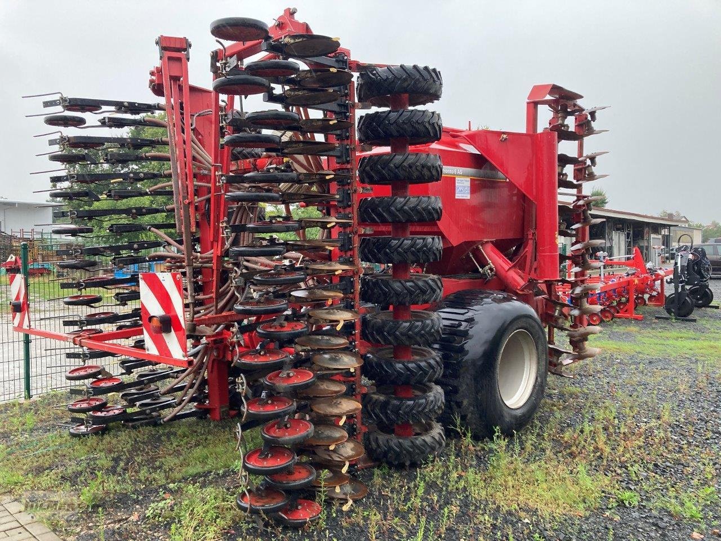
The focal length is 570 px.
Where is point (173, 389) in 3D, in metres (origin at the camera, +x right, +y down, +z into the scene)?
(-1.68, 1.07, 5.09)

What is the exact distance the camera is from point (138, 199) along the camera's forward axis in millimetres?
18344

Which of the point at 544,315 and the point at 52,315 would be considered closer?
the point at 544,315

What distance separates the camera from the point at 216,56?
3.88m

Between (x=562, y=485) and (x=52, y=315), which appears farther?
(x=52, y=315)

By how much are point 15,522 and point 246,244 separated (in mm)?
2346

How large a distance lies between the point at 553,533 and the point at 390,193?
3006 mm

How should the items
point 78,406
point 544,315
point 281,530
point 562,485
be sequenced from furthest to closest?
point 544,315 → point 78,406 → point 562,485 → point 281,530

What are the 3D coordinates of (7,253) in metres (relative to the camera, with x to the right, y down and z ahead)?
(-7.02, -0.33, 11.28)

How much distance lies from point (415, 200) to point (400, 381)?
3.99 ft

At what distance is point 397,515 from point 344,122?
8.28 feet

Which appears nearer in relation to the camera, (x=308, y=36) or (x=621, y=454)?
(x=308, y=36)

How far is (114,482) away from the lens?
3.86m

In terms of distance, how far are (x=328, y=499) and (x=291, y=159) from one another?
2467mm

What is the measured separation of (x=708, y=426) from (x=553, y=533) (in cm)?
275

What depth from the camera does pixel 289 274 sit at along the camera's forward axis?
3.65 meters

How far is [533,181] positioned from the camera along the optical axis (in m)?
5.57

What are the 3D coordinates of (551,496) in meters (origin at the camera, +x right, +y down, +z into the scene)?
(1.21, 1.44, 3.60)

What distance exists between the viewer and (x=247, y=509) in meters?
3.22

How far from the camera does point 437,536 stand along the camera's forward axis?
3.15m

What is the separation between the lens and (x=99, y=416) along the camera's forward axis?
4.74 meters

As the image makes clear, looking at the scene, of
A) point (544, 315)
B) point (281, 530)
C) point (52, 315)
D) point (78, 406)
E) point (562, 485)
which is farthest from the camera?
point (52, 315)

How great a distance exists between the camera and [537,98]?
5.96 meters
